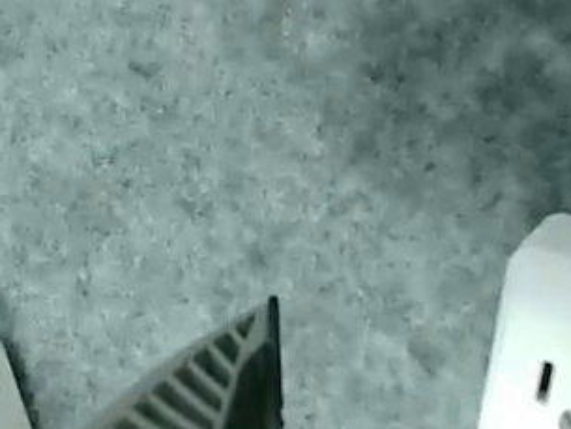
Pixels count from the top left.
Measured from the camera, pixel (558, 383) is 121 mm away.
The distance between the lens and pixel (525, 184) is 137 mm.
From the viewpoint of this photo, pixel (34, 205) is 199 mm away.
The camera is separated from pixel (152, 70) by 172 mm.
In this image, the depth of pixel (83, 105) is roughly 184 mm.
